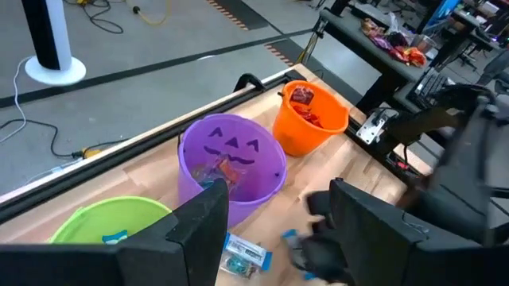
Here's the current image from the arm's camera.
### How far do I shift left or right to line up with the purple bucket near <225, 134>? Round it. Reply in plain English.
To be in line with the purple bucket near <225, 134>, the fingertips should slide 7 centimeters left.

### Is the purple bucket near <225, 134> beyond where the jaws end up after a 60 centimeters advance along their pointing direction? True or false?
False.

